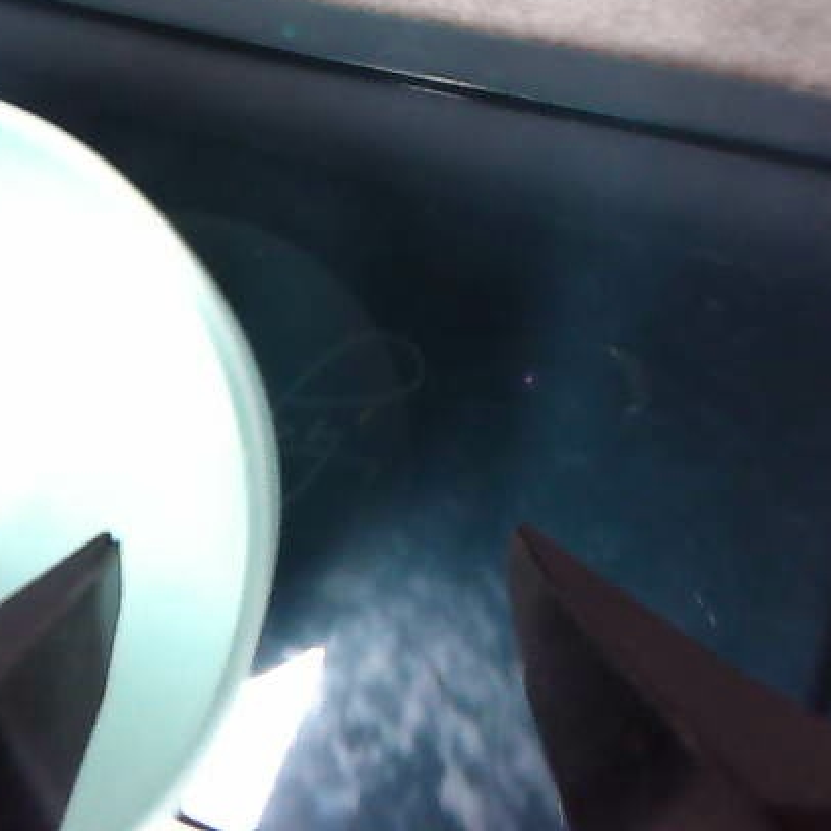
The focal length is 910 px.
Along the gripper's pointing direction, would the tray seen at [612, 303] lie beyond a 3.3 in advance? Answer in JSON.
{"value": false}
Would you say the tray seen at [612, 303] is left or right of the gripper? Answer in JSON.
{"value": "right"}
